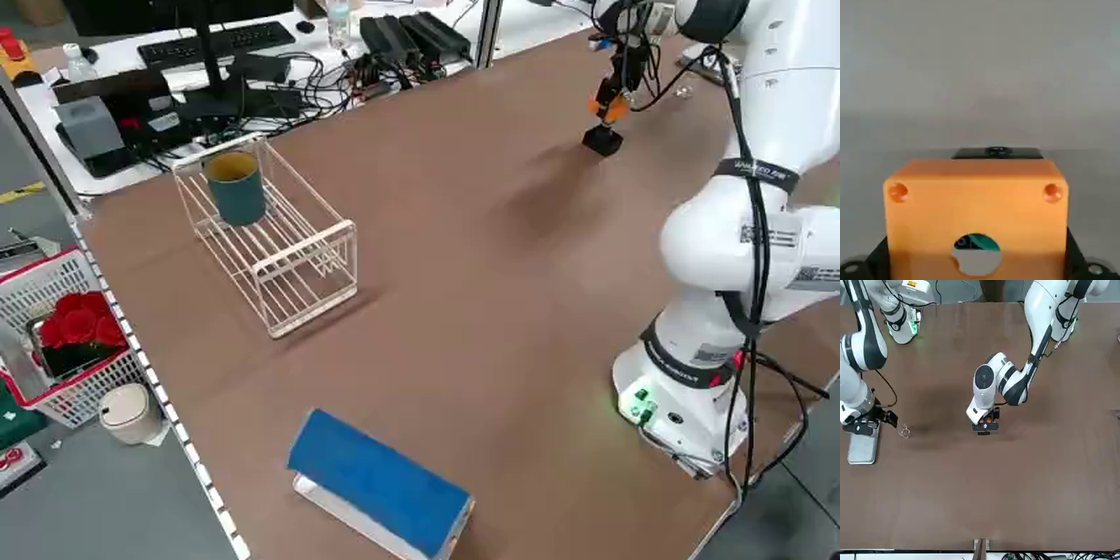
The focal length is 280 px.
Tell me the distance from the viewpoint to the green button near x=977, y=243. (Unit: mm) Digits only.
=> 152
Tell me the distance from the viewpoint to the orange button box near x=976, y=214. (Unit: mm) Digits only.
=> 115
Tell me the distance from the viewpoint to pixel x=980, y=271. (Unit: mm) Digits only.
=> 242
Tell me the distance from the viewpoint to pixel x=1068, y=90. (Unit: mm) Digits only.
=> 225
Tell me the distance from the viewpoint to pixel x=1094, y=129. (Unit: mm) Digits only.
=> 228
Tell me the distance from the viewpoint to pixel x=1022, y=190. (Unit: mm) Digits only.
=> 112
Which is closer to the camera if you compare pixel x=878, y=129 and pixel x=1101, y=263?
=> pixel x=1101, y=263
What depth would a depth sensor at the camera report for pixel x=889, y=212 (mm)? Digits only.
=> 118
